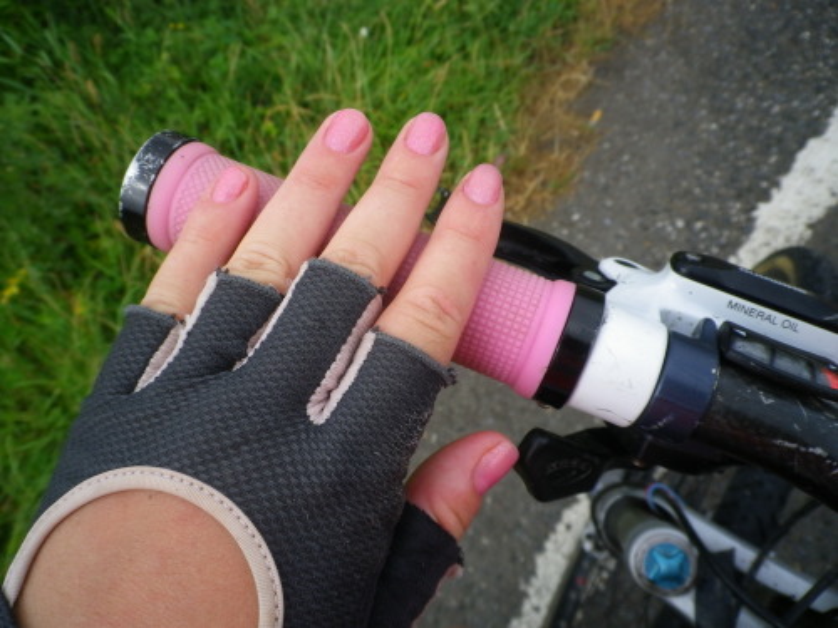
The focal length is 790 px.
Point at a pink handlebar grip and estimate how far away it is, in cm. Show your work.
Location: (496, 312)
Edges: (128, 171), (557, 342)
Size in the image = sqrt((557 - 128)^2 + (342 - 171)^2) = 462 px
True size: about 12.4 cm
Distance = focal length * true size / size in the image = 790 * 12.4 / 462 = 21.2 cm
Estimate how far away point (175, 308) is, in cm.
21.8
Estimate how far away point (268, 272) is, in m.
0.212
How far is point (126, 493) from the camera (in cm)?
18.7
